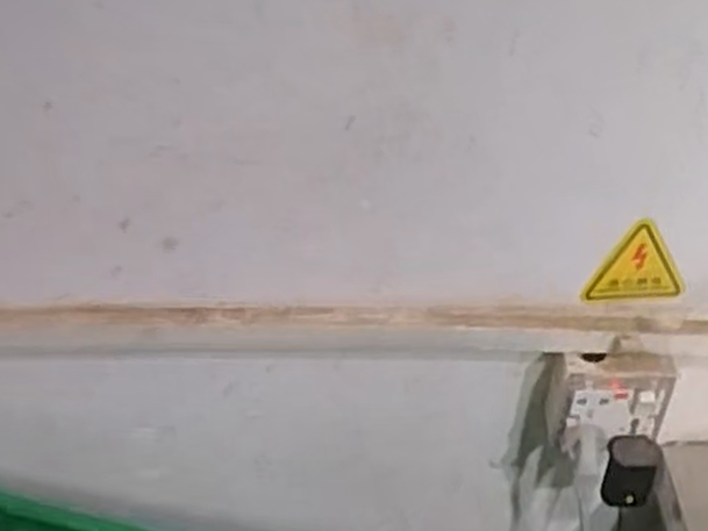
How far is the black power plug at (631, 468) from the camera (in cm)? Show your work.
Edge pixels: (631, 435), (631, 508)
Physical size: about 5.6 cm
Size in the image = 508 - 435 = 73 px
Focal length: about 930 px
Depth = focal length * physical size / size in the image = 930 * 5.6 / 73 = 71.3 cm
